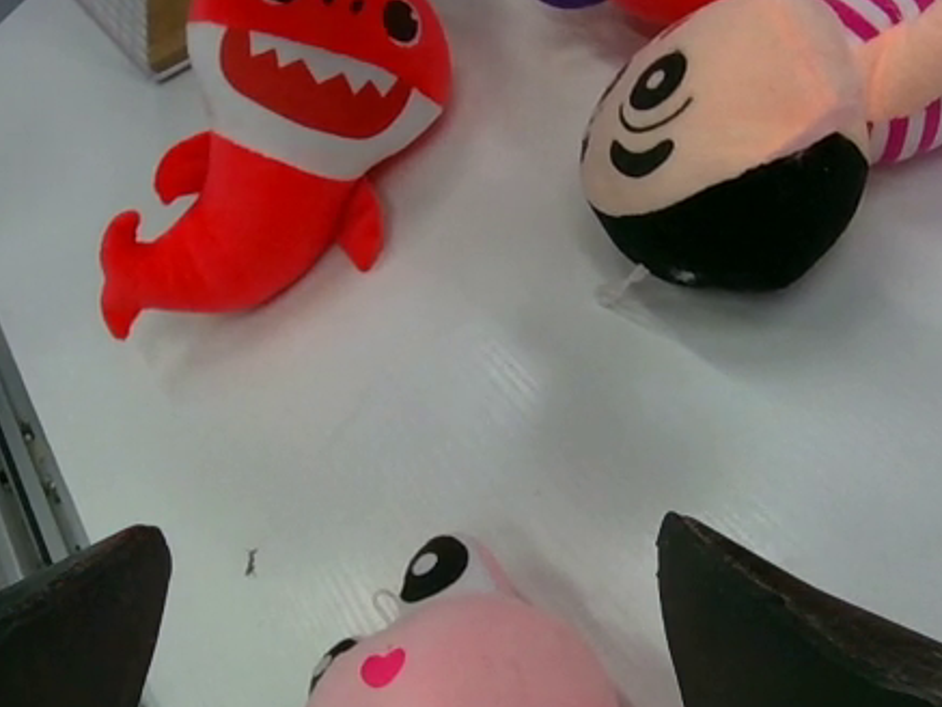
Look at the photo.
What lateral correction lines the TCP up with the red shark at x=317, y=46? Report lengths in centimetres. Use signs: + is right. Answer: -4.8
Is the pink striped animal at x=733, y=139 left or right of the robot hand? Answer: right
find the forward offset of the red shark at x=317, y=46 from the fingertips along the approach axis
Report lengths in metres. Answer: 0.293
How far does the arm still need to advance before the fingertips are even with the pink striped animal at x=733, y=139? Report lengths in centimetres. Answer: 15.4
